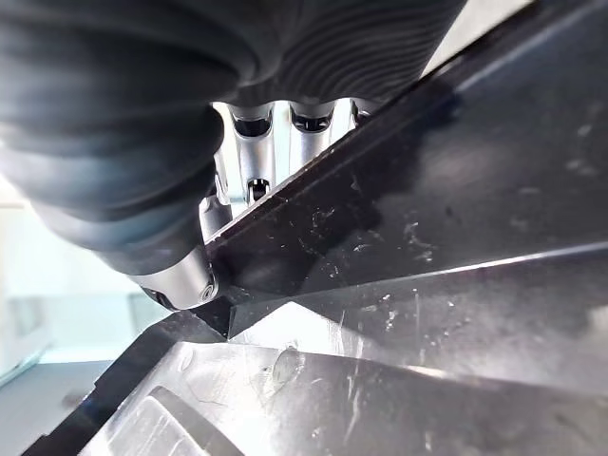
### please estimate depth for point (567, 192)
about 5.1 centimetres

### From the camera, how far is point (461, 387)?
about 5.6 centimetres

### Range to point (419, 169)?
about 6.0 centimetres

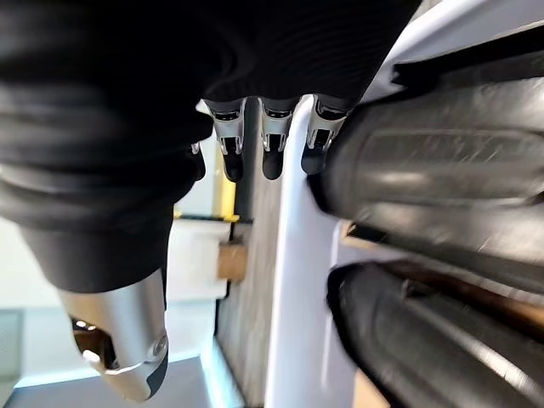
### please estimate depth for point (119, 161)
about 5.4 centimetres

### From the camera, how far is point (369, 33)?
about 6.3 centimetres

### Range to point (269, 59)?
about 6.7 centimetres

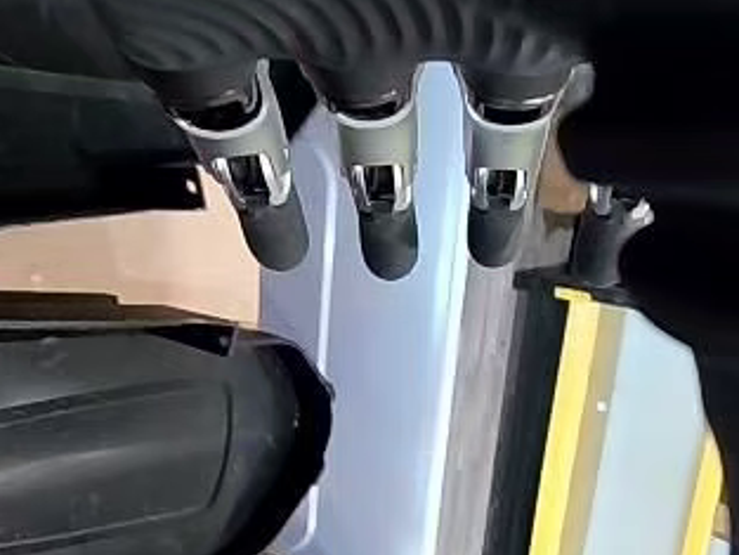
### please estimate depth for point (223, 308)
about 42.0 centimetres

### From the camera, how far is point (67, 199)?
about 30.1 centimetres

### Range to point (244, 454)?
about 42.8 centimetres

